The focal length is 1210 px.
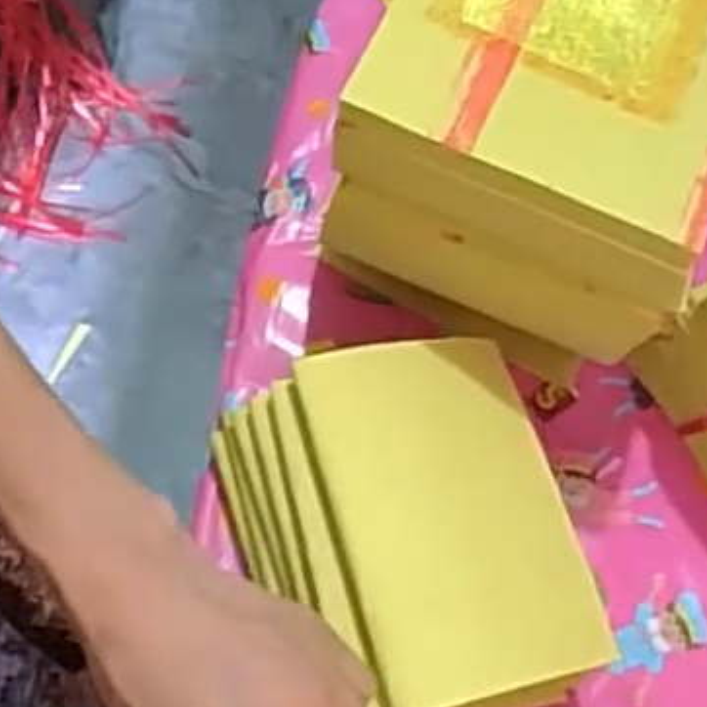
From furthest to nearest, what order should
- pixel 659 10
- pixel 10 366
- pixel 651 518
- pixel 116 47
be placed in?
pixel 116 47 > pixel 651 518 > pixel 659 10 > pixel 10 366

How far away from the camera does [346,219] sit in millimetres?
579

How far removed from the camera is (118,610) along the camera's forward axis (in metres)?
0.422

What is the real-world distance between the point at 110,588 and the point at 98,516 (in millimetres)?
25

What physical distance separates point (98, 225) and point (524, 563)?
3.581 ft

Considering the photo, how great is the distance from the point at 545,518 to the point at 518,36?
217mm

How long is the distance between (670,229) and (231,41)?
4.032ft

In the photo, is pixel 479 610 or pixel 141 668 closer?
pixel 141 668

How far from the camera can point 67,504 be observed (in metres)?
0.416

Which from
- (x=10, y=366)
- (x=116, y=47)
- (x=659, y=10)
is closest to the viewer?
(x=10, y=366)

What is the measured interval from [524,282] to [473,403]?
2.45 inches

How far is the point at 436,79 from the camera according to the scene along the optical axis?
0.506 meters

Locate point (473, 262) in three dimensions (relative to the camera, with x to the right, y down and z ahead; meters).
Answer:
(0.056, -0.043, 0.564)

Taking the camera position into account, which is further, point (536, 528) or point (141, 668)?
point (536, 528)

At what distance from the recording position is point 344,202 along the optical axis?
56.4cm

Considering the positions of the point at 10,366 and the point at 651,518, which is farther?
the point at 651,518

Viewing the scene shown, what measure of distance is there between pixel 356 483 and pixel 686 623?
198mm

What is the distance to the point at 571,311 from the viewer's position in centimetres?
56.7

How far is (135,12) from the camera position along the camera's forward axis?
1.640 meters

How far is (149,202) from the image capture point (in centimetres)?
154.6

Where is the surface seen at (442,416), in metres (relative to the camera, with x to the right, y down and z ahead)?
(0.041, 0.029, 0.567)

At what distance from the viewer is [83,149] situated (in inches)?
61.16

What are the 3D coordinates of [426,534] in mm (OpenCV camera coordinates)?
(33, 80, 547)
